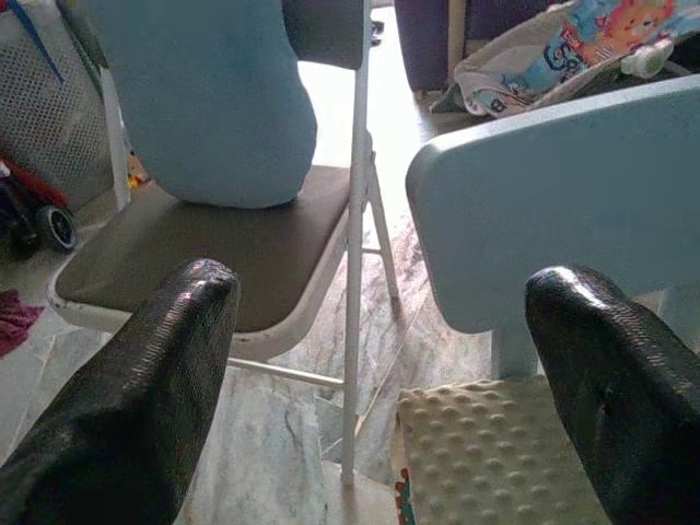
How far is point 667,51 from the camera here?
1.04 m

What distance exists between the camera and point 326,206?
647mm

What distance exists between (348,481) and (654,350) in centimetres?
79.5

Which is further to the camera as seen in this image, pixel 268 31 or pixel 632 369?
pixel 268 31

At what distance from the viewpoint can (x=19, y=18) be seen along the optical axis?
113.8 centimetres

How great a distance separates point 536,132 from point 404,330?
68.4 centimetres

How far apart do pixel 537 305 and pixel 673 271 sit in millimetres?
391

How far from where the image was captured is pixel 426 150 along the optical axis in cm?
32.4

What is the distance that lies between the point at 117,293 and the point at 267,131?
282mm

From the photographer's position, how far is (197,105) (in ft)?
1.90

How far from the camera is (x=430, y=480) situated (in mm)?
374

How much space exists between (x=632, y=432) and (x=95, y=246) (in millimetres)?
714

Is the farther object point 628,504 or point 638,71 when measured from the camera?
point 638,71

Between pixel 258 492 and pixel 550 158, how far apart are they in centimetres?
72.3

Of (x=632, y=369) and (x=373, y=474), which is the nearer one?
(x=632, y=369)

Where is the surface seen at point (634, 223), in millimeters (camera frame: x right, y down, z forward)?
(227, -31, 362)

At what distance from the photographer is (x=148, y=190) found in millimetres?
732

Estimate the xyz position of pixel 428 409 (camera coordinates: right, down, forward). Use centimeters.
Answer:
(6.9, 14.0, 42.3)

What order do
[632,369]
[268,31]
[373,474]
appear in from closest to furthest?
[632,369], [268,31], [373,474]

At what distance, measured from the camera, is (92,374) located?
6.2 centimetres

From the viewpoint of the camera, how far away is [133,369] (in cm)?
6.2

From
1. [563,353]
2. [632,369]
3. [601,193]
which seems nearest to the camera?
[632,369]

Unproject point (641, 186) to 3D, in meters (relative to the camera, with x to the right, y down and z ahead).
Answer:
(0.220, -0.058, 0.343)
